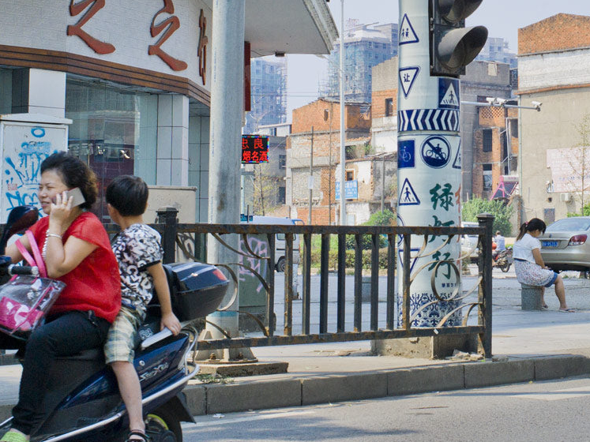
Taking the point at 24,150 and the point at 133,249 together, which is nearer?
the point at 133,249

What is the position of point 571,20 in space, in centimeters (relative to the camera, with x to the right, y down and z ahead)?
(1669, -1208, 6671)

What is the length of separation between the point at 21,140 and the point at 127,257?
5880mm

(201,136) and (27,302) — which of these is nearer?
(27,302)

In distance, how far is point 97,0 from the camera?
52.8 ft

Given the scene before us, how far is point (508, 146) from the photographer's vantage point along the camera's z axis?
74379mm

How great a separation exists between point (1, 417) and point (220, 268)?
1867 mm

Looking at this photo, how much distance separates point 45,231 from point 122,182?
58 centimetres

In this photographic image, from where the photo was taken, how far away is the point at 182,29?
1830 centimetres

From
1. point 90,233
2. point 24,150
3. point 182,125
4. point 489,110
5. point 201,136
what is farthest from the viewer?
point 489,110

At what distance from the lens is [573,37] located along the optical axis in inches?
2622

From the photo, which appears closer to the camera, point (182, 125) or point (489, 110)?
point (182, 125)

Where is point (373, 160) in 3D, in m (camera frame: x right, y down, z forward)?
(5.12, -3.97, 72.94)

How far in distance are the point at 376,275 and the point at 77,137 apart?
9175mm

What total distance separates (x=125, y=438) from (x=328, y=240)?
3630 mm

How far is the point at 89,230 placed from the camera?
4.93 m

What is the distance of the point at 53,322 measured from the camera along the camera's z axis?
494 centimetres

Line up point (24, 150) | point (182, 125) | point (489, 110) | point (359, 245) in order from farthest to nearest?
point (489, 110) > point (182, 125) > point (24, 150) > point (359, 245)

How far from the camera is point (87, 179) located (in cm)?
502

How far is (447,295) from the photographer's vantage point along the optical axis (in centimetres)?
976

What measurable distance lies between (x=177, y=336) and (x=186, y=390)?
2361mm

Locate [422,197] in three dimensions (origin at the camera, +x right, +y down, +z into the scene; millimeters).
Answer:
(1155, -214, 10135)

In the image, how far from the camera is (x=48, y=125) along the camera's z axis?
11.1 meters
